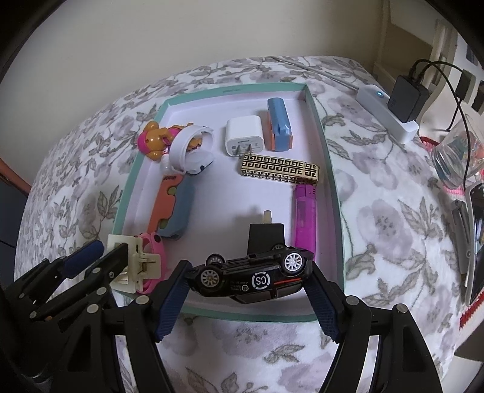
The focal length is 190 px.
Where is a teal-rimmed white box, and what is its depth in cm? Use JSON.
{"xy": [333, 181], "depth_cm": 15.6}
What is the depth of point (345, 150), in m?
0.199
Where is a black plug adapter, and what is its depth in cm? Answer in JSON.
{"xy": [266, 239], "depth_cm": 13.4}
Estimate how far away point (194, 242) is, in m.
0.183
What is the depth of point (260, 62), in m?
0.315
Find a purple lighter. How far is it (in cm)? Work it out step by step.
Location: (305, 215)
Opposite edges: (293, 221), (316, 221)
Size in the image = 316 - 293 = 23 px
Real size ~ 2.1 cm
Depth = focal length * real size / size in the image = 190 * 2.1 / 23 = 17.3 cm
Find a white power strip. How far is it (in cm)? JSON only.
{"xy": [387, 118], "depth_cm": 19.1}
